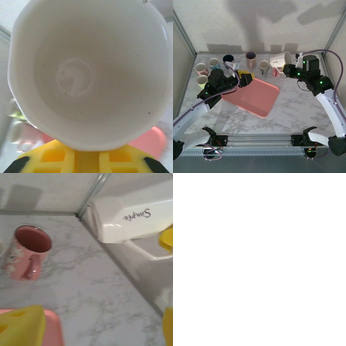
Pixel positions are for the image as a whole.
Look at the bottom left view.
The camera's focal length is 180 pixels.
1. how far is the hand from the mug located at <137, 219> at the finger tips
152 mm
